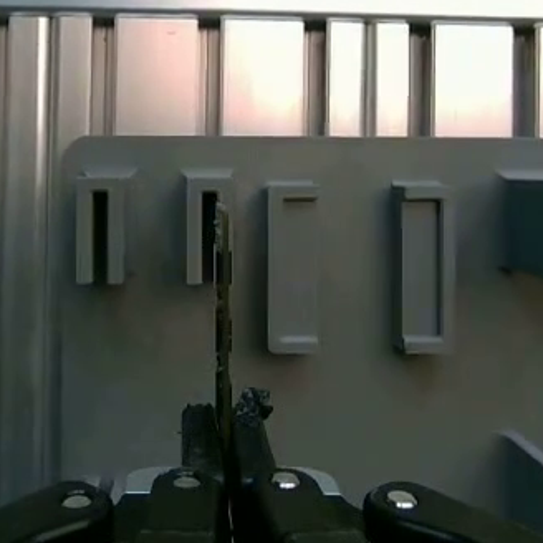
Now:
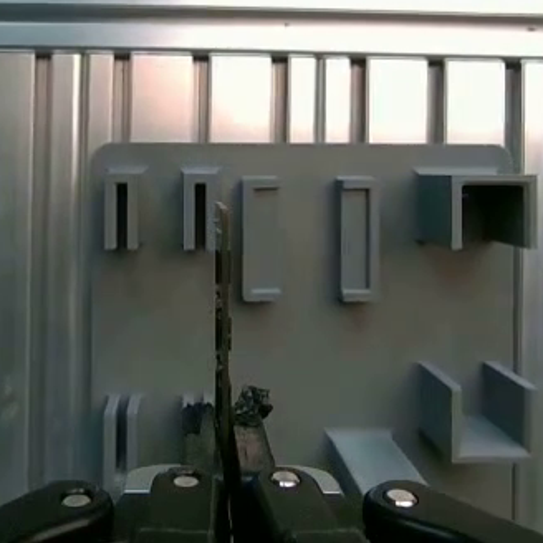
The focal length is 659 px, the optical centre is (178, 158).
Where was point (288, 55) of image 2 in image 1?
[327, 19]
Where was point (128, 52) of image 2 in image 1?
[112, 15]
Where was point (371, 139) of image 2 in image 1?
[437, 132]
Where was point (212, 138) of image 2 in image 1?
[225, 130]
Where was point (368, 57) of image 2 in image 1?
[434, 21]
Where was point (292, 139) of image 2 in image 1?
[331, 132]
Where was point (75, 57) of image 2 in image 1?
[41, 21]
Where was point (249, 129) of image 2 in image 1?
[274, 119]
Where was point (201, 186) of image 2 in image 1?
[210, 195]
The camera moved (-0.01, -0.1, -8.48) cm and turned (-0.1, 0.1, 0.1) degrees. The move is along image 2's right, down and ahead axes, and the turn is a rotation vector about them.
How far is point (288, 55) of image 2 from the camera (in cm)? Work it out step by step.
In image 1: (327, 19)
Lens distortion: small
Without the rotation = (327, 19) rotated by (0.1, -0.1, -0.1) degrees = (326, 18)
Shift in x = 326 - 288 = 38 px
Pixels from centre = 326 - 178 = 148 px
Depth = (focal length * move right - pixels from centre * move ahead) / shift = (659 * (-0.01) - 148 * (-8.48)) / 38 = (-6.59 - (-1255.04)) / 38 = 1248.45 / 38 = 32.9 cm
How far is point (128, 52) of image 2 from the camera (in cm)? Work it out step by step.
In image 1: (112, 15)
Lens distortion: small
Without the rotation = (112, 15) rotated by (0.1, -0.1, -0.1) degrees = (111, 14)
Shift in y = 14 - 52 = -38 px
Pixels from centre = 14 - 158 = -144 px
Depth = (focal length * move down - pixels from centre * move ahead) / shift = (659 * (-0.1) - (-144) * (-8.48)) / (-38) = (-65.9 - 1221.12) / (-38) = -1287.02 / (-38) = 33.9 cm
